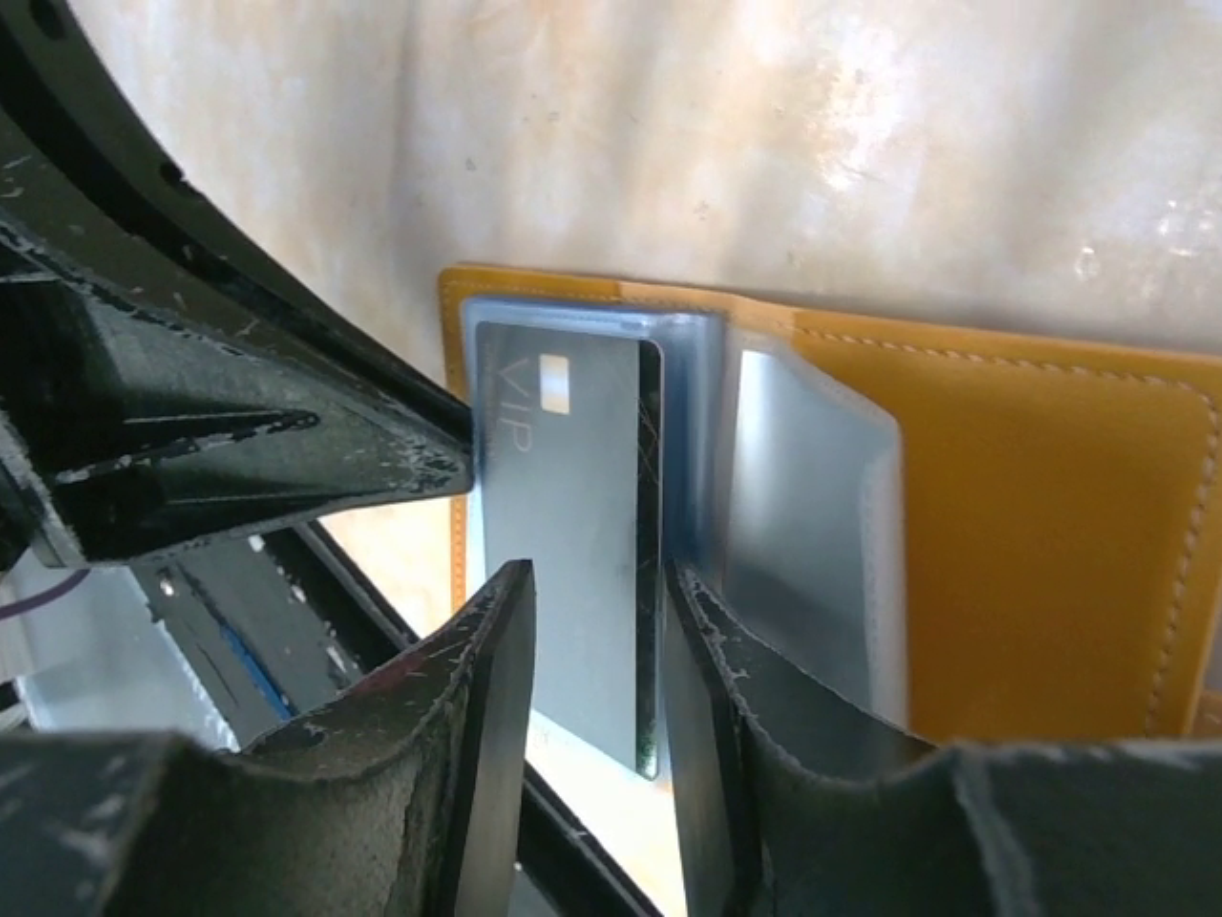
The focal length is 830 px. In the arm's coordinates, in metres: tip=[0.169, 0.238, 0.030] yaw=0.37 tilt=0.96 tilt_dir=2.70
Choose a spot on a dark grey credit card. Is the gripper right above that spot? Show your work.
Dark grey credit card: pixel (569, 386)
Spot straight below the gripper: (627, 567)
Offset right in the picture ≈ -0.013 m
Offset up in the picture ≈ 0.033 m
Picture right, in the arm's axes = (cos(yaw), sin(yaw)) = (cos(0.37), sin(0.37)) = (0.932, 0.362)
Picture up, in the arm's axes = (-sin(yaw), cos(yaw)) = (-0.362, 0.932)
Move = offset right × picture right + offset up × picture up = -0.013 × (0.932, 0.362) + 0.033 × (-0.362, 0.932) = (-0.024, 0.026) m
Goal = tip + move = (0.169, 0.238) + (-0.024, 0.026) = (0.145, 0.264) m
Distance to move = √((-0.024)² + 0.026²) = 0.035 m
Lined up (within 0.02 m)? 0.035 ≥ 0.02, so no
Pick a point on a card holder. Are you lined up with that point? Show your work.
Card holder: pixel (1081, 444)
Spot straight below the gripper: (627, 567)
Offset right in the picture ≈ 0.072 m
Offset up in the picture ≈ 0.033 m
Picture right, in the arm's axes = (cos(yaw), sin(yaw)) = (cos(0.37), sin(0.37)) = (0.932, 0.362)
Picture up, in the arm's axes = (-sin(yaw), cos(yaw)) = (-0.362, 0.932)
Move = offset right × picture right + offset up × picture up = 0.072 × (0.932, 0.362) + 0.033 × (-0.362, 0.932) = (0.055, 0.057) m
Goal = tip + move = (0.169, 0.238) + (0.055, 0.057) = (0.224, 0.295) m
Distance to move = √(0.055² + 0.057²) = 0.079 m
Lined up (within 0.02 m)? 0.079 ≥ 0.02, so no
